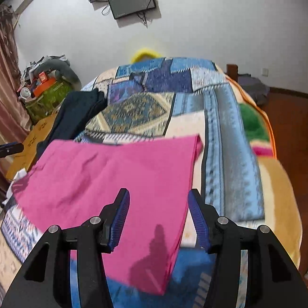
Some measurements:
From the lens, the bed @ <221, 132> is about 28.2cm away.
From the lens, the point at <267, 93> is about 94.1cm away.
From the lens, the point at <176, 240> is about 15.9cm away.
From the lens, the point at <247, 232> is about 6.3cm away.
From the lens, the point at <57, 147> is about 31.5cm away.
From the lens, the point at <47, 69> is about 110.9cm away.
